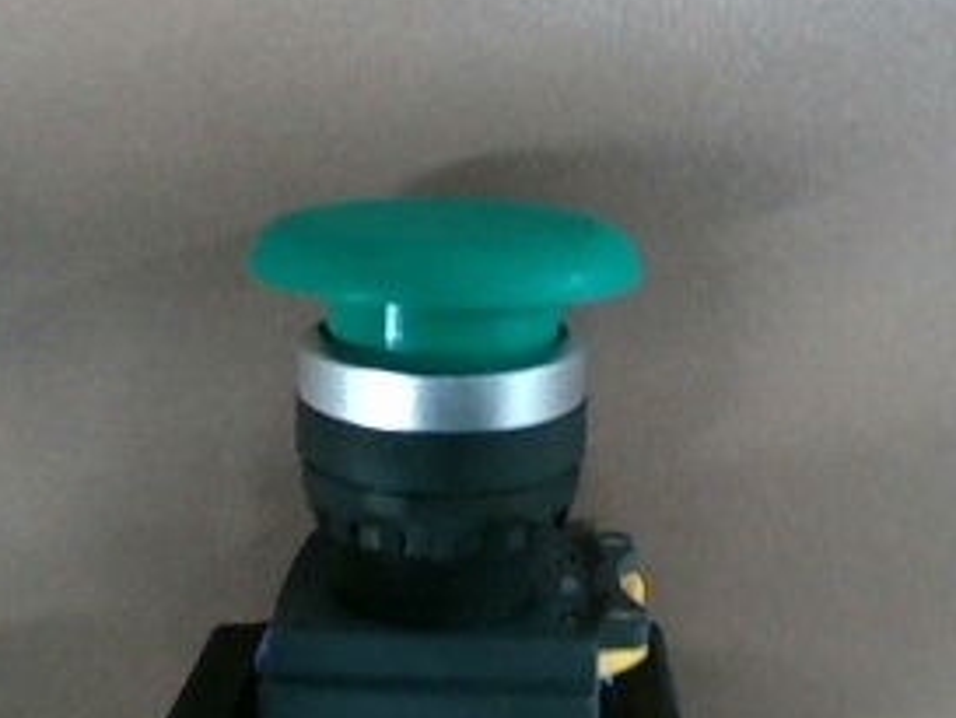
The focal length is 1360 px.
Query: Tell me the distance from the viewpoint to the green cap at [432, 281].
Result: around 136 mm
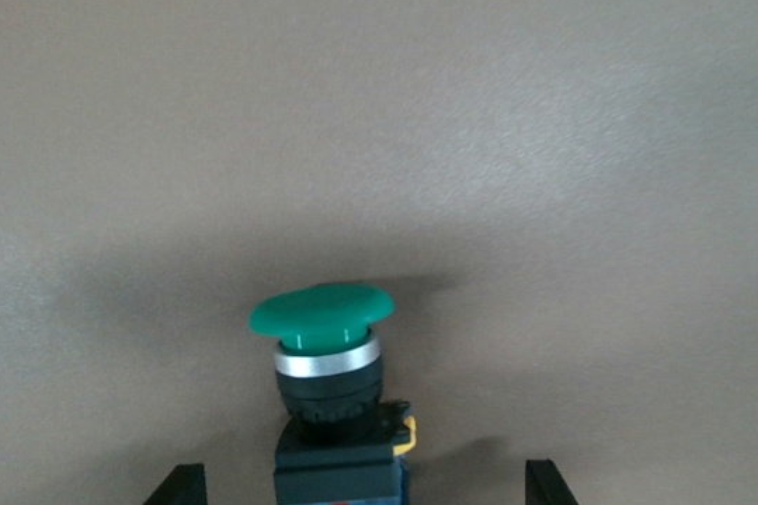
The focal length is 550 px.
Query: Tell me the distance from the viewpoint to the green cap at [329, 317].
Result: around 149 mm
